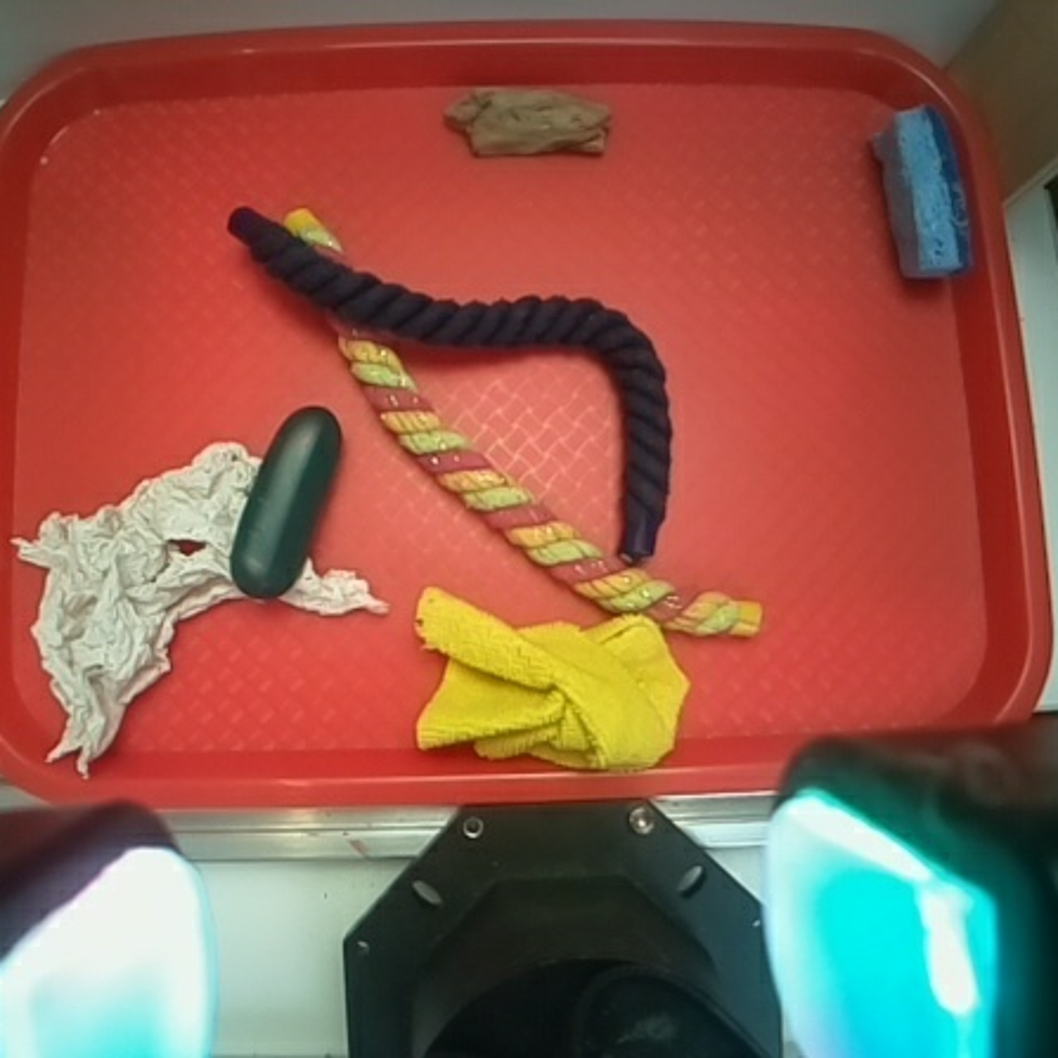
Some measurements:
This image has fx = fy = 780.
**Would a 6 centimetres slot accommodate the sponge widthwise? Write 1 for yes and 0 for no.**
1

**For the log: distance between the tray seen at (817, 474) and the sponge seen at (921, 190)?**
roughly 11.6 centimetres

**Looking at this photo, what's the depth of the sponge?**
roughly 28.7 centimetres

